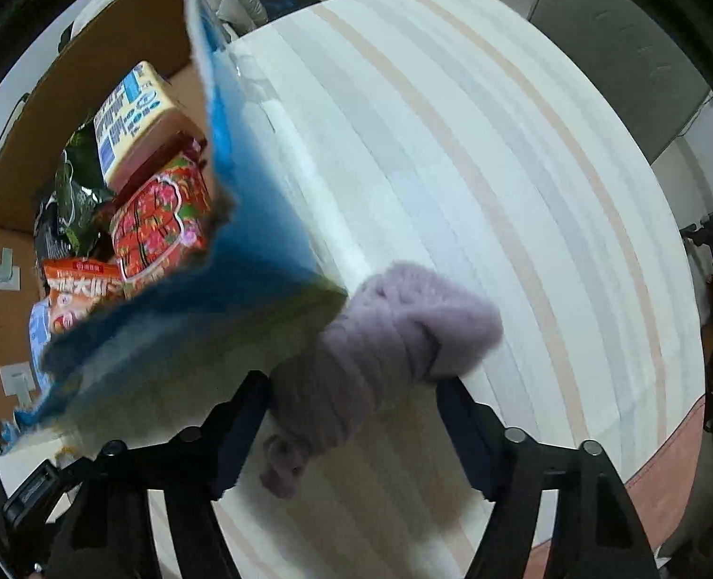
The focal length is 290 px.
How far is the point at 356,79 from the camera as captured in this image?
136 millimetres

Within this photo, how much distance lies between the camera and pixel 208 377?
13.1 cm

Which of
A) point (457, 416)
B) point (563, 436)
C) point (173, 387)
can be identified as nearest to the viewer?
point (457, 416)

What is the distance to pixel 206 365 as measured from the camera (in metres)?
0.130

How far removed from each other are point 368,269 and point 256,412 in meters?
0.075

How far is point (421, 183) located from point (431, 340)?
74 millimetres

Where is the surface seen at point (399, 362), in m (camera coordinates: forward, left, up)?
(0.097, -0.015, -0.025)

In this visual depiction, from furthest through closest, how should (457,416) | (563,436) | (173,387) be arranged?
(173,387) > (563,436) > (457,416)

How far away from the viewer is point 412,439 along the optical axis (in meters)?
0.121

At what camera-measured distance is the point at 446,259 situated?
0.125 m

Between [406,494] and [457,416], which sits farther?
[406,494]

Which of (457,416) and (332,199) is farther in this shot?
(332,199)

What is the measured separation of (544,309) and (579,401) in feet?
0.188

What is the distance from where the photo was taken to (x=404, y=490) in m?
0.119

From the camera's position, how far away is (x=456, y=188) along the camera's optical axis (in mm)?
126

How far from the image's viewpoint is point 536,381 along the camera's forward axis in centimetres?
11.6

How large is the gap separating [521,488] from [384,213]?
117mm

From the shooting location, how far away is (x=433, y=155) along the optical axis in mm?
128

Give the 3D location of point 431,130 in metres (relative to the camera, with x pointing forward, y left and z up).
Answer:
(0.129, -0.038, 0.081)

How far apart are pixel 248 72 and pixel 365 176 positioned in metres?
0.119

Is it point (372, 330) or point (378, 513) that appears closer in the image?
point (372, 330)

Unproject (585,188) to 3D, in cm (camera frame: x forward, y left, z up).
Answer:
(11.8, -12.7, 5.7)

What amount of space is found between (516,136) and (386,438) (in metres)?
0.167
